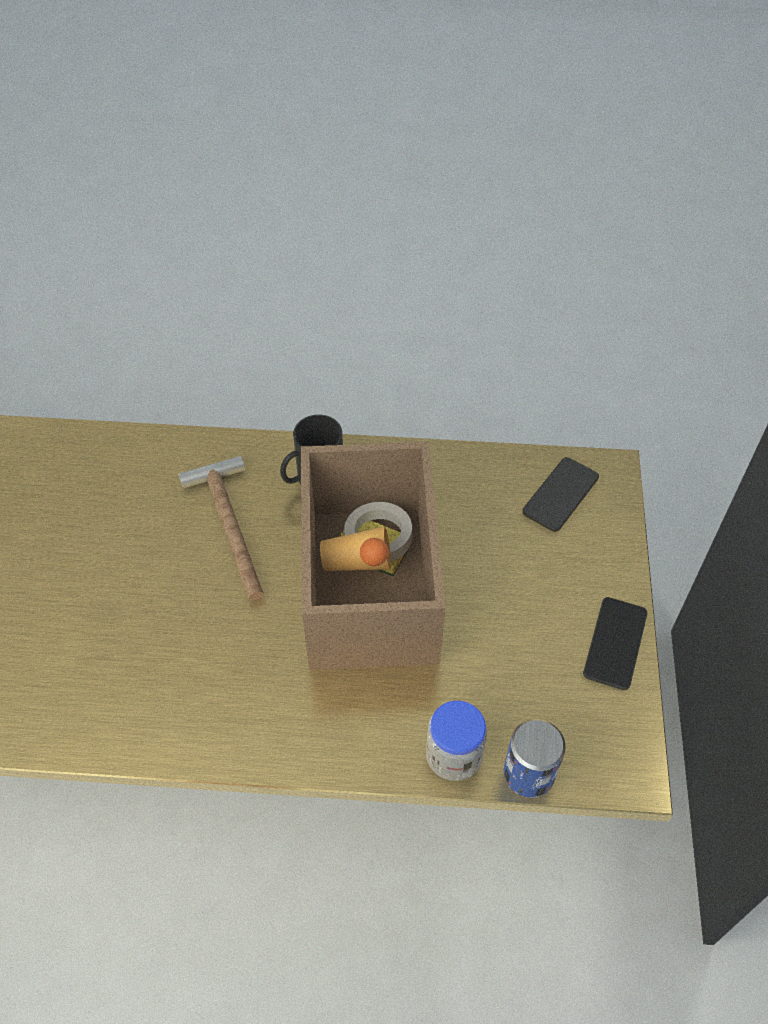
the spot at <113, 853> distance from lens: 2.1 meters
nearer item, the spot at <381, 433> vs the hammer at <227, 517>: The hammer at <227, 517>
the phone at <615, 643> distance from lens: 1.6 meters
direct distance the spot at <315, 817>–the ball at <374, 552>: 0.8 meters
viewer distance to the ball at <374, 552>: 1.5 meters
